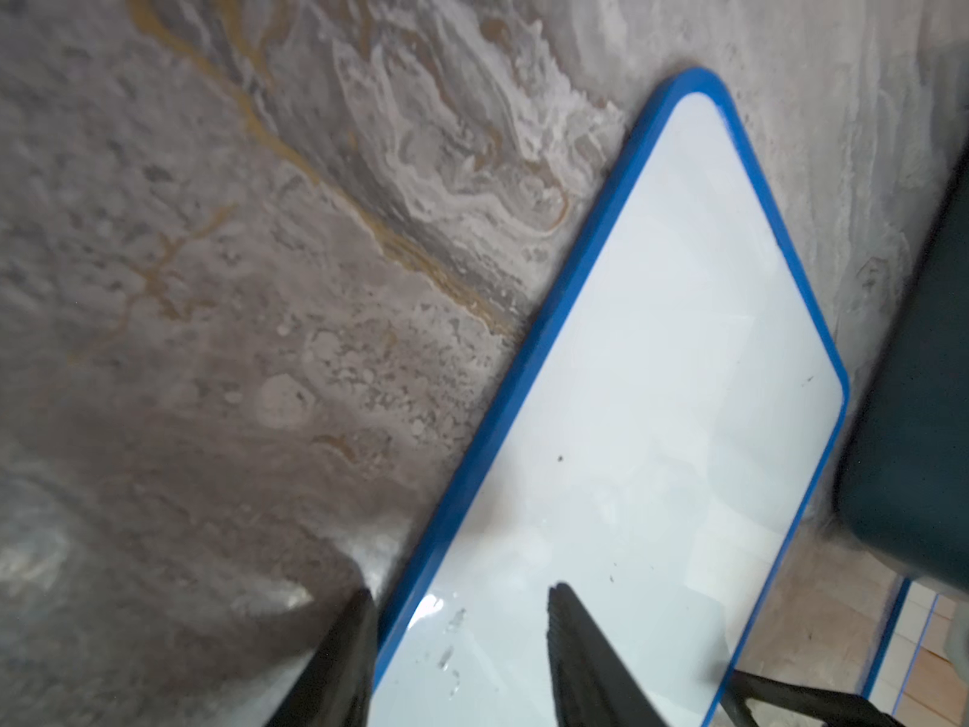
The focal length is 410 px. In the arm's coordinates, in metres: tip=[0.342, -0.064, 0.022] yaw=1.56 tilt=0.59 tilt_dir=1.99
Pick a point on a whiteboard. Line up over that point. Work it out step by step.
Whiteboard: pixel (638, 473)
Going straight down, the gripper lands at: (447, 581)
Offset right in the picture ≈ 0.071 m
Offset up in the picture ≈ 0.009 m
Picture right, in the arm's axes = (cos(yaw), sin(yaw)) = (cos(1.56), sin(1.56)) = (0.011, 1.000)
Picture up, in the arm's axes = (-sin(yaw), cos(yaw)) = (-1.000, 0.011)
Move = offset right · picture right + offset up · picture up = 0.071 · (0.011, 1.000) + 0.009 · (-1.000, 0.011) = (-0.008, 0.071) m
Target = tip + move = (0.342, -0.064) + (-0.008, 0.071) = (0.334, 0.007) m
Distance to move = √((-0.008)² + 0.071²) = 0.071 m
Lined up before the move (within 0.02 m)? 0.071 ≥ 0.02, so no
